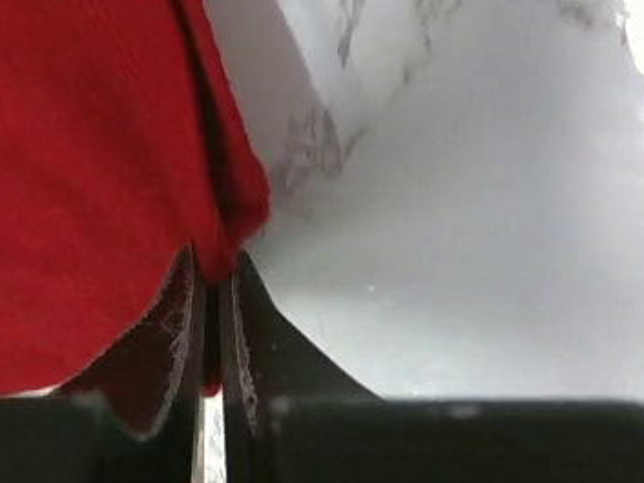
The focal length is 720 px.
Report the depth value at the surface at (x=478, y=267). I need it in millimeters. Digits only.
Answer:
139
How much is the distance from the surface at (x=453, y=272) to the surface at (x=529, y=59)? I need it in millimeters. Digits only.
Answer:
43
depth from camera for the surface at (x=571, y=50)
I need it in millimeters. Digits only.
Answer:
115
